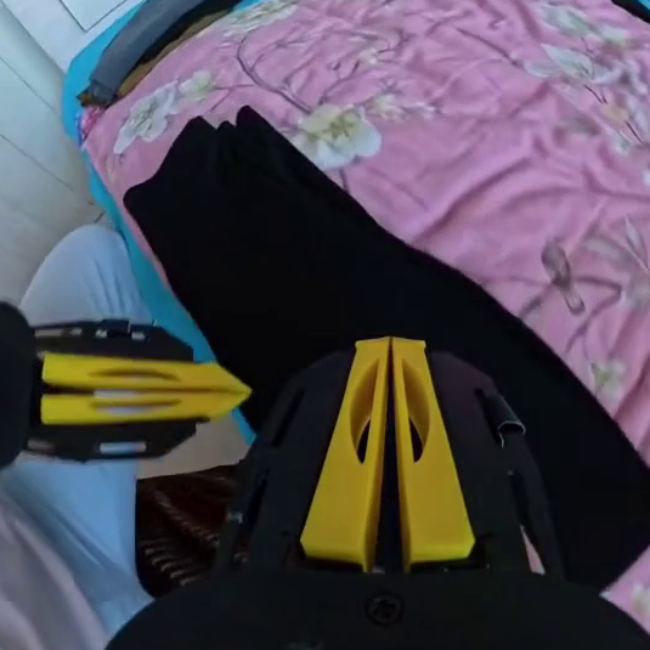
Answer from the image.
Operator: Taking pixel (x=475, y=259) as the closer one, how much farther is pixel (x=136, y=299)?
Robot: 13.7cm
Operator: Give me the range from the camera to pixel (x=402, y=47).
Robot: 40.7cm
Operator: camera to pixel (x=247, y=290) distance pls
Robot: 33.9cm
